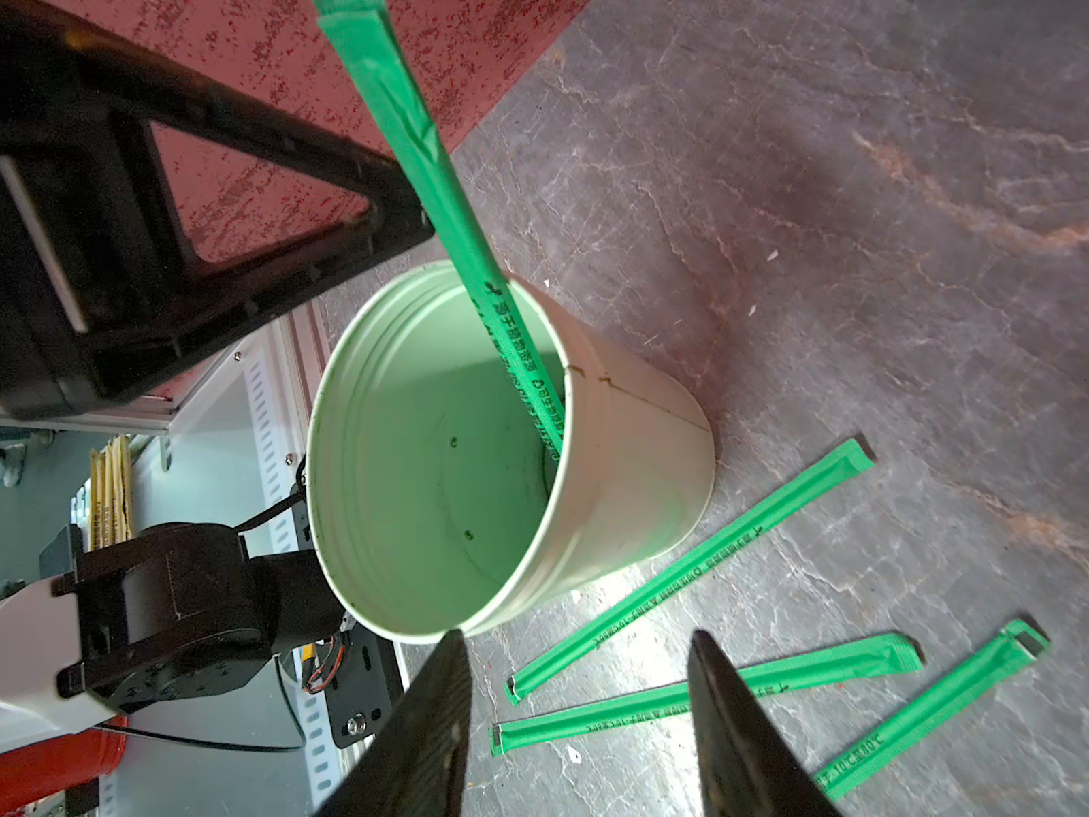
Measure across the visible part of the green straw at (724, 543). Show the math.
Physical span ≈ 23.7 cm
Opposite edges: (506, 689), (863, 451)
Span in pixels = √((863 − 506)² + (689 − 451)²) = 429 px
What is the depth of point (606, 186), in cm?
30.1
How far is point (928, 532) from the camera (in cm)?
19.7
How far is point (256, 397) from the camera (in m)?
0.47
